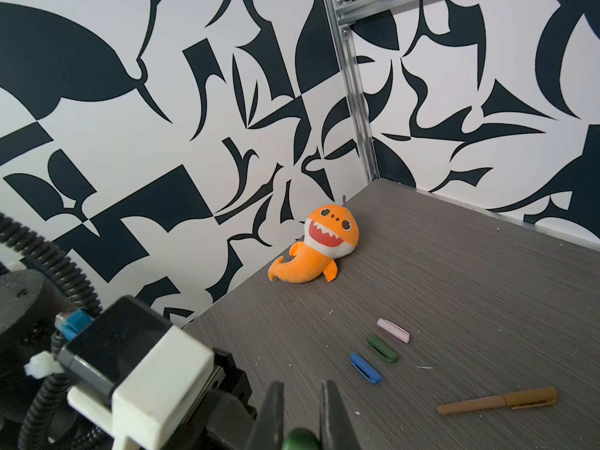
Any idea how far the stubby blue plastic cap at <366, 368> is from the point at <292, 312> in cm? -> About 19.6cm.
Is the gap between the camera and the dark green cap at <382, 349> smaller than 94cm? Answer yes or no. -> Yes
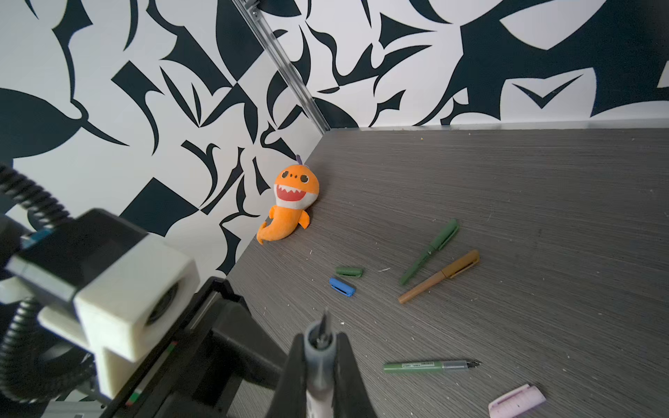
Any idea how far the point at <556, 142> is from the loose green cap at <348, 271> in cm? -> About 40.4cm.
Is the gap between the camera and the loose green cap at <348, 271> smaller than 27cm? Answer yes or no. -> No
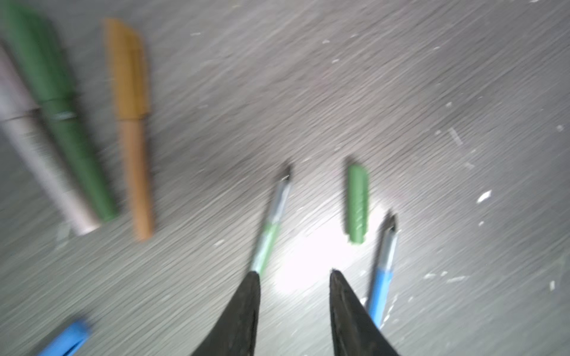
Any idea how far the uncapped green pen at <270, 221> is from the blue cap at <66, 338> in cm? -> About 17.2cm.
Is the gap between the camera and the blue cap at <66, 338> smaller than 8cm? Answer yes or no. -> No
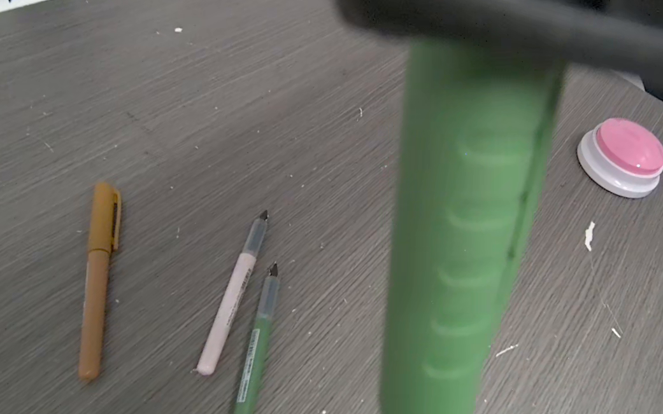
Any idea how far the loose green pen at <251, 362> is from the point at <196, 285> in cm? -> About 7.1cm.
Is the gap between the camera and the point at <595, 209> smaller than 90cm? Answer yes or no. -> Yes
